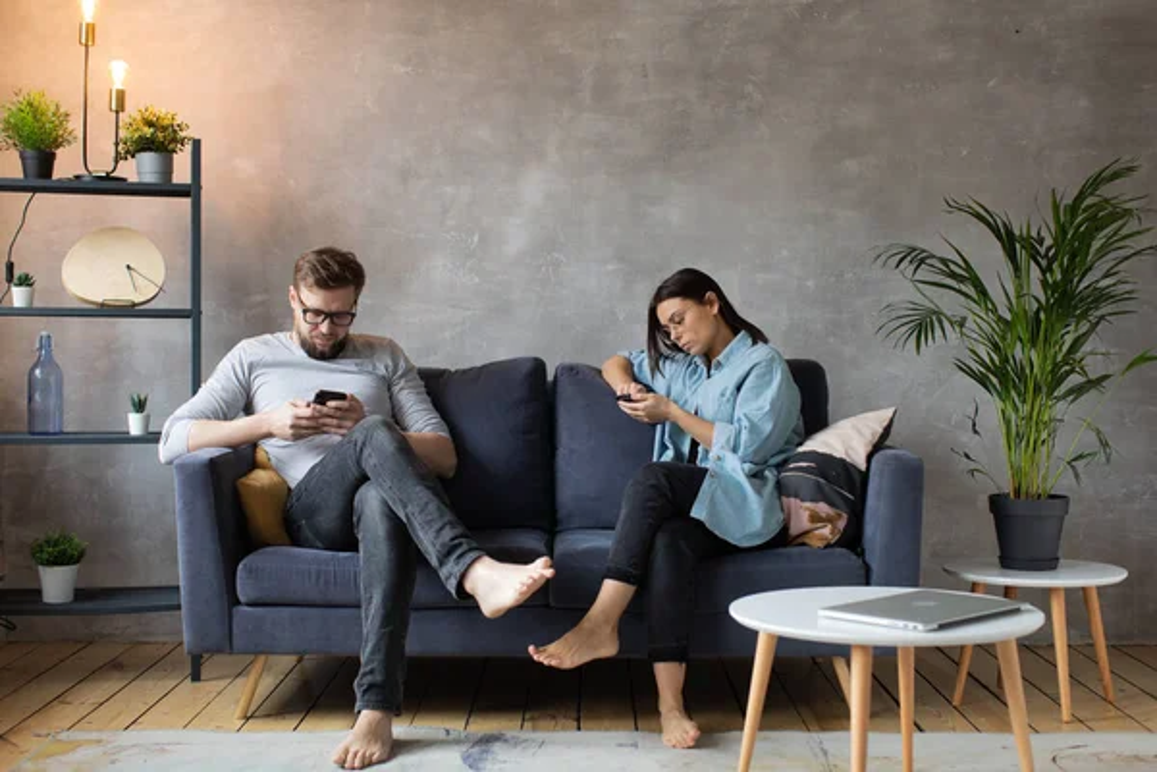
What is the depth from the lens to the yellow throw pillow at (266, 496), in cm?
313.3
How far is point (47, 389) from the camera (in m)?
3.600
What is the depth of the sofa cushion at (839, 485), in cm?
312.1
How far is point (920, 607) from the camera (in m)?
2.246
